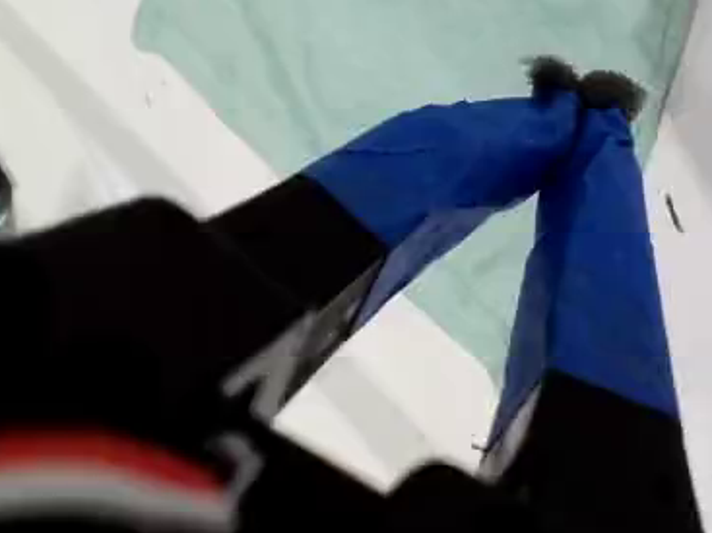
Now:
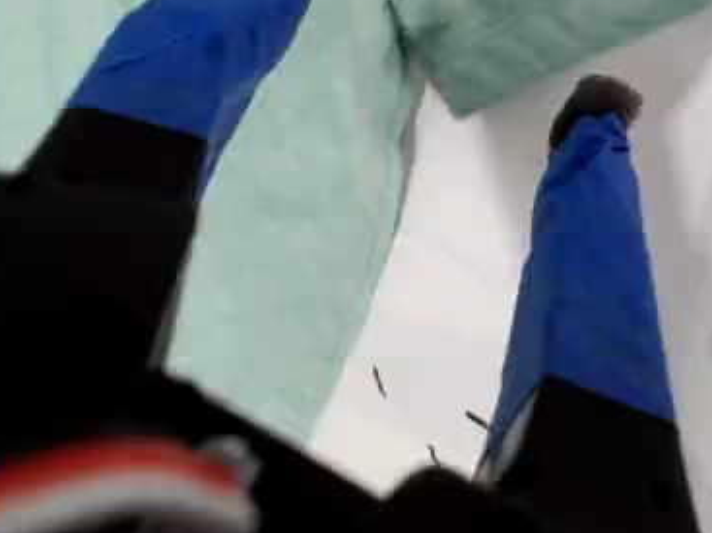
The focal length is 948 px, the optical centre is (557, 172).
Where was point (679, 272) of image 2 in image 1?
out of view
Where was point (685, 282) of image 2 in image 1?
out of view
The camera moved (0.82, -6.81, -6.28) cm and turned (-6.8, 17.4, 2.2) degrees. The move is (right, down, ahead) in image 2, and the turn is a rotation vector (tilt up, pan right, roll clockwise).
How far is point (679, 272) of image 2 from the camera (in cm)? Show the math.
Match in image 1: out of view, so can't triangulate
Estimated depth ~ 29.7 cm
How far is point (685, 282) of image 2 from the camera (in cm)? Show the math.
Match in image 1: out of view, so can't triangulate
Estimated depth ~ 29.8 cm
